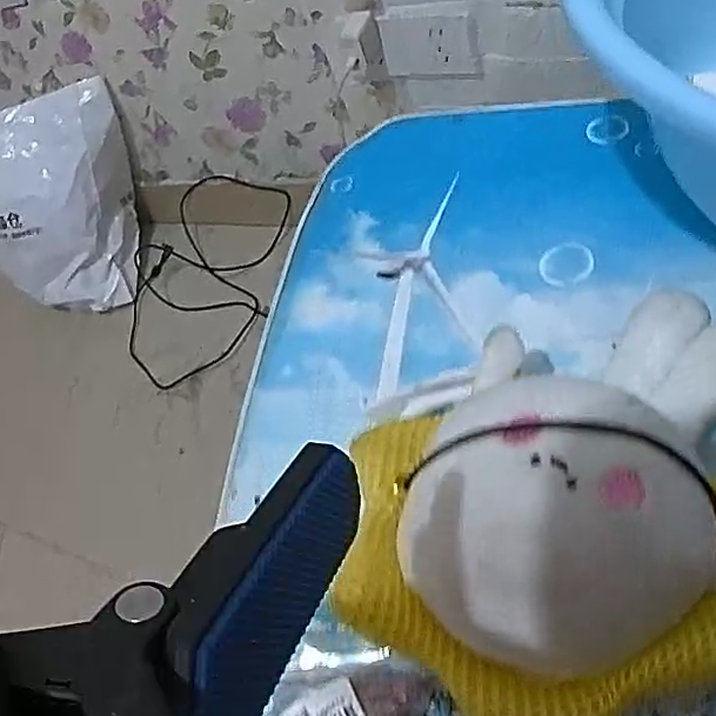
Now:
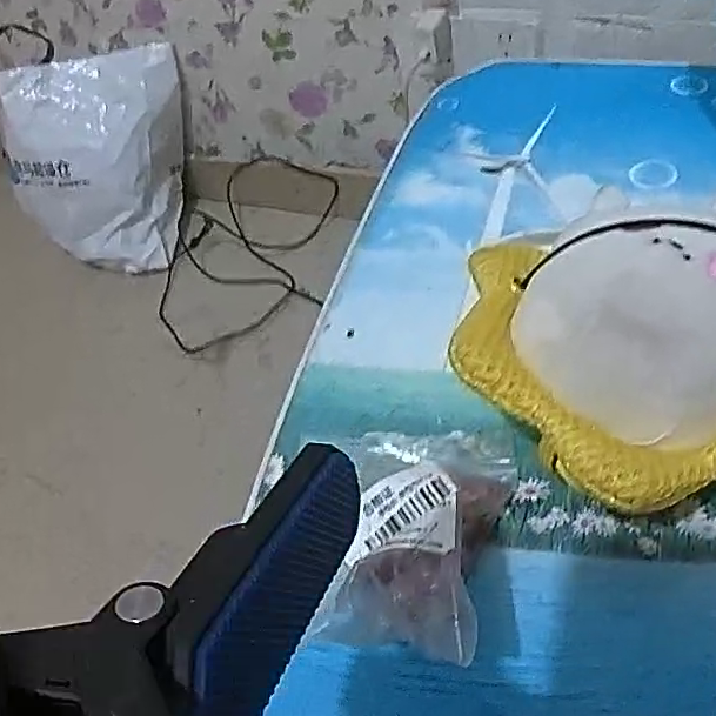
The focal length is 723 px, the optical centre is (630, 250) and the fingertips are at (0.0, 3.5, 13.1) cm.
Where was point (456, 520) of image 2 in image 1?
out of view
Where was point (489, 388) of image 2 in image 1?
[377, 629]
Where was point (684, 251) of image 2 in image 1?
[569, 472]
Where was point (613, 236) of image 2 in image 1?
[488, 450]
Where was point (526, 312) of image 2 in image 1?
[409, 524]
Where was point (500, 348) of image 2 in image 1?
[385, 570]
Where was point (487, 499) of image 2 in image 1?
[408, 700]
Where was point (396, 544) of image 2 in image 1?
out of view
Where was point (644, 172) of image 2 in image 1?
[556, 262]
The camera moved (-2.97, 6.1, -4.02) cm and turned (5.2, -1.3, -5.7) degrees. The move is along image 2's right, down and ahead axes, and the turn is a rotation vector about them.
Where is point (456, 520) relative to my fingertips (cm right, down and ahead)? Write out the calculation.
In image 1: out of view, so can't triangulate
Depth by eye ≈ 15.8 cm
Right of the camera ≈ -4.1 cm
Down from the camera ≈ 6.4 cm
From the fingertips = (right, down, depth) - fingertips = (-4.1, 6.4, 15.8) - (0.0, 3.5, 13.1) = (-4.1, 2.9, 2.7) cm
Would the fingertips close on that exact spot? no
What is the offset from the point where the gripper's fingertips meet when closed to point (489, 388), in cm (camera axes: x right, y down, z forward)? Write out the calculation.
In image 1: (377, 629)
Lens distortion: too large to triangulate
Depth by eye ≈ 17.7 cm
Right of the camera = (x - centre x) · depth / focal length = (489 - 630) · 17.7 / 723 = -3.5 cm
Down from the camera = (y - centre y) · depth / focal length = (388 - 250) · 17.7 / 723 = 3.4 cm
From the fingertips = (right, down, depth) - fingertips = (-3.5, 3.4, 17.7) - (0.0, 3.5, 13.1) = (-3.5, -0.1, 4.6) cm
Would the fingertips close on that exact spot? no
